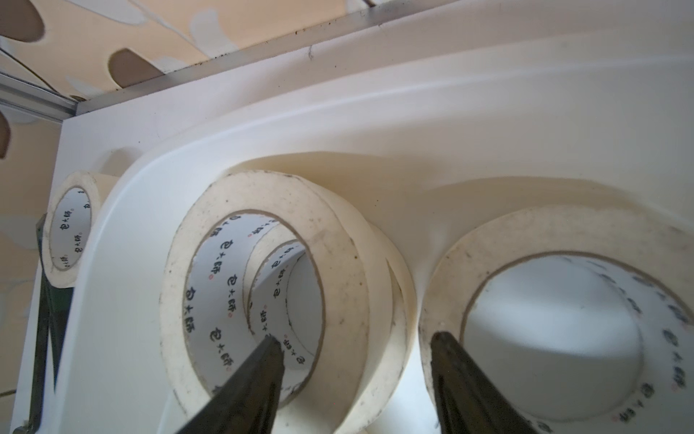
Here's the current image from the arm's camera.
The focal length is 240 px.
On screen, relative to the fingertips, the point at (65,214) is higher.
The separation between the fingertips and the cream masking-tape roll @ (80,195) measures 354 millimeters.
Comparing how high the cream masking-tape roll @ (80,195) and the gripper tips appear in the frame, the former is higher.
